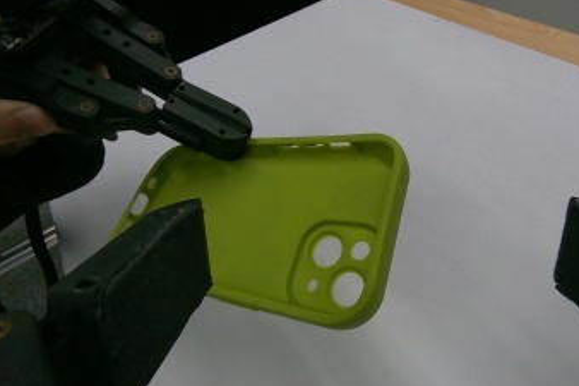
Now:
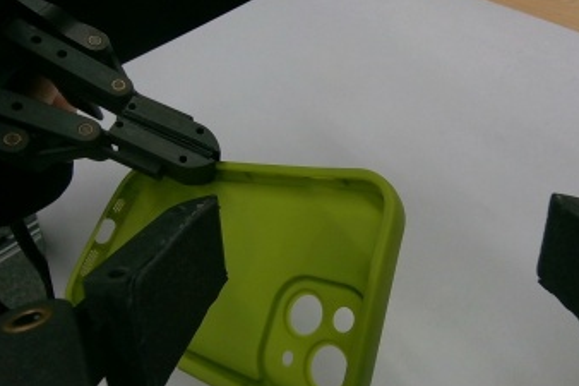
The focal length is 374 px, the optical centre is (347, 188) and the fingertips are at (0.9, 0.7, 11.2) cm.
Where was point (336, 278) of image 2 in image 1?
[354, 219]
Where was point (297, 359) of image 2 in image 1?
[321, 285]
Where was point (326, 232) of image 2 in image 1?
[344, 186]
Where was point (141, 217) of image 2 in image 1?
[173, 192]
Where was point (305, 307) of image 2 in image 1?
[327, 245]
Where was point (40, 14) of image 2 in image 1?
[112, 12]
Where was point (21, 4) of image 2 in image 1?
[98, 3]
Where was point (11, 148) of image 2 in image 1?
[84, 113]
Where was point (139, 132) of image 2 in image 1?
[187, 109]
